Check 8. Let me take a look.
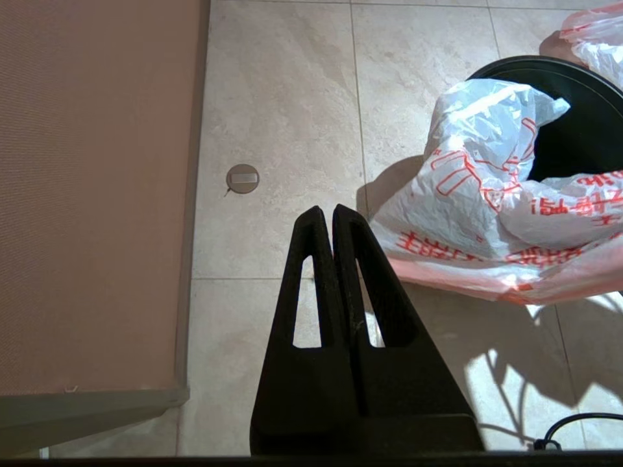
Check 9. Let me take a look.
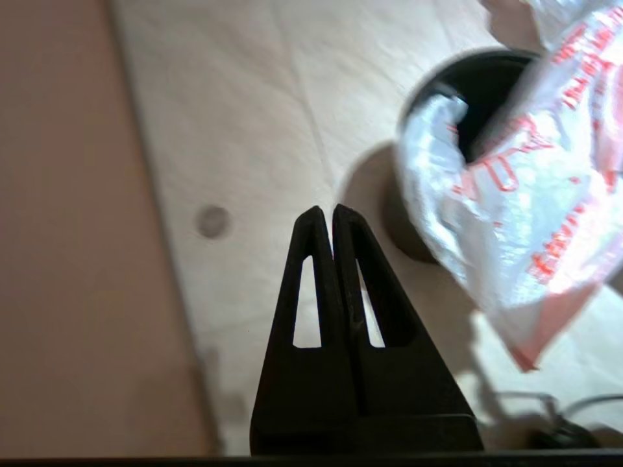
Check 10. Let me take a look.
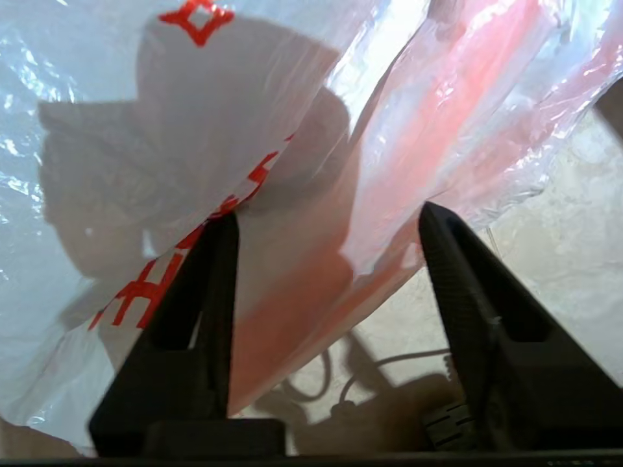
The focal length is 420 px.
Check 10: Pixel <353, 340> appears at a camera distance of 43.7 cm.
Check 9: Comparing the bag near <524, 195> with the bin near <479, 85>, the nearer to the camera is the bag.
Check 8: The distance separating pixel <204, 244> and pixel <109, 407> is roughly 37.4 cm.
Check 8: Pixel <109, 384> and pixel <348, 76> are 74.0 cm apart.
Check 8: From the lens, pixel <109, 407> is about 35.5 cm away.
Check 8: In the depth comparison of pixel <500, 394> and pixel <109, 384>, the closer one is pixel <109, 384>.
